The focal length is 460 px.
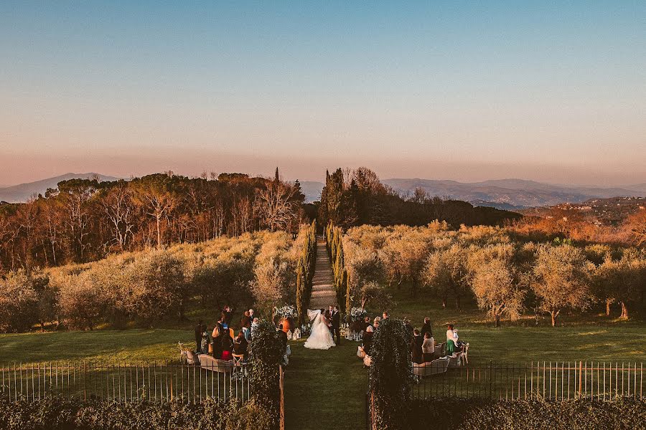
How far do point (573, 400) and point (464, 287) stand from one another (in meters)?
27.3

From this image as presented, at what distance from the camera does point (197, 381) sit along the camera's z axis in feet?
52.6

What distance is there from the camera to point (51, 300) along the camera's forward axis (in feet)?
106

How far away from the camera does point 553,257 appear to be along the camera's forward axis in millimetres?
33688

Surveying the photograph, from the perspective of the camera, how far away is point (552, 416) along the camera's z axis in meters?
11.9

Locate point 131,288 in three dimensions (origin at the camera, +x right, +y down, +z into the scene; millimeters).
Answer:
(-12745, 4902, 30844)

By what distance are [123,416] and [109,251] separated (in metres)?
63.4

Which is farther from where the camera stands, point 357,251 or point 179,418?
point 357,251

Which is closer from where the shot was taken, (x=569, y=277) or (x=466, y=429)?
(x=466, y=429)

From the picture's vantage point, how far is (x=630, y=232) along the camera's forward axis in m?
65.6

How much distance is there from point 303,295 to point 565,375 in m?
16.1

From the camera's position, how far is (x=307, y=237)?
41438 mm

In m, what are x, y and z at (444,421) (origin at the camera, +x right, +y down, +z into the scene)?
(3.26, 5.55, 12.40)

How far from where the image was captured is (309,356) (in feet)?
62.2

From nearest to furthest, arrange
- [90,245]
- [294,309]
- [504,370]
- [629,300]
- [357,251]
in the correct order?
1. [504,370]
2. [294,309]
3. [629,300]
4. [357,251]
5. [90,245]

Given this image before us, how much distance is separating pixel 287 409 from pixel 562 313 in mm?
27943

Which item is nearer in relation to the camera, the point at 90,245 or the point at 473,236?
the point at 473,236

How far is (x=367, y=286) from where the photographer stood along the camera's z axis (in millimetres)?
33844

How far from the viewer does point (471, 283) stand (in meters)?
35.9

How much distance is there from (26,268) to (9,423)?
48.9m

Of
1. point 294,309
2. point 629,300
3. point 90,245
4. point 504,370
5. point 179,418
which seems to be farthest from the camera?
point 90,245

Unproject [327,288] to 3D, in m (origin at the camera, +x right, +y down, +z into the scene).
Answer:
(0.42, 6.68, 42.03)

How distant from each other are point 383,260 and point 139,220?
48.2 meters
